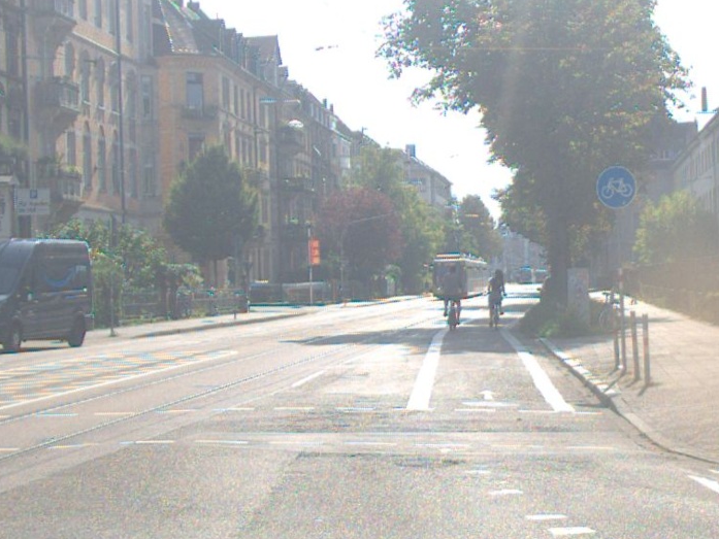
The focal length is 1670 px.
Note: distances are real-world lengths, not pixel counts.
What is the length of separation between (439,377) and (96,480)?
1260 cm

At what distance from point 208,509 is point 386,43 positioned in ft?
145

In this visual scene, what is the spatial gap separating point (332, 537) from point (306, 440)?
6.12m

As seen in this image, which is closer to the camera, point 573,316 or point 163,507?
point 163,507

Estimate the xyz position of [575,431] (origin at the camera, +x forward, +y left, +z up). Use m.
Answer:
(16.46, -2.15, -1.54)

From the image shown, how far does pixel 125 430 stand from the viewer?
56.3 ft

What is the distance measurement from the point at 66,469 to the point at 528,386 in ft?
35.2

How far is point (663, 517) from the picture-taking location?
10.1 metres

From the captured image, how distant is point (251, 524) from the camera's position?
10.4 m

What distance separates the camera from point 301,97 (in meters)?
69.9

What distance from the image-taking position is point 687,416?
17209 millimetres

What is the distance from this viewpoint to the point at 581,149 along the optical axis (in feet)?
150

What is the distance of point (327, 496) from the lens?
11500mm

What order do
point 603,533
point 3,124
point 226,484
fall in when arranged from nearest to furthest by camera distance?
point 603,533, point 226,484, point 3,124

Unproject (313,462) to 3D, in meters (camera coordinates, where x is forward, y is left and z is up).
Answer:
(13.67, 0.37, -1.50)

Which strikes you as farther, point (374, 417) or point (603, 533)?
point (374, 417)

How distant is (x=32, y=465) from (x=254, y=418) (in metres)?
4.28

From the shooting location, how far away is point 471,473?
12.9 meters

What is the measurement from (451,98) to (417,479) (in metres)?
47.8

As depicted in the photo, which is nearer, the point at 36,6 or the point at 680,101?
the point at 680,101

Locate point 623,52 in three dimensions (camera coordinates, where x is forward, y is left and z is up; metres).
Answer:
(45.61, -7.30, 5.75)

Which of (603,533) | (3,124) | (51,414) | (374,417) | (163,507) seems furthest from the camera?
(3,124)

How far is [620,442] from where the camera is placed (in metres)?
15.4
